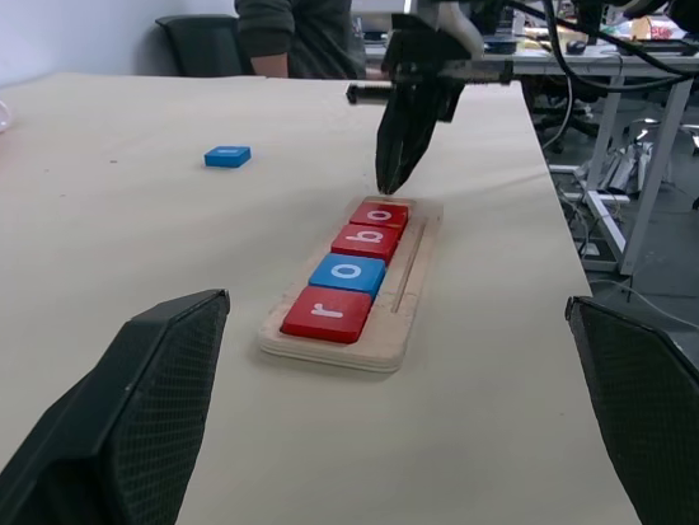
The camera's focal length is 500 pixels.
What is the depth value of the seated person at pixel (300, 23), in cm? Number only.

103.3

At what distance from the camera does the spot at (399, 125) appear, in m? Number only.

0.305

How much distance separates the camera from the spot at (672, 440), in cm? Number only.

6.5

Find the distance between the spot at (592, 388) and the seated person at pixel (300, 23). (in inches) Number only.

42.6

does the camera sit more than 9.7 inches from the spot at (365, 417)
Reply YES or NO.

NO

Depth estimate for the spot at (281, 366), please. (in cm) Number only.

19.0

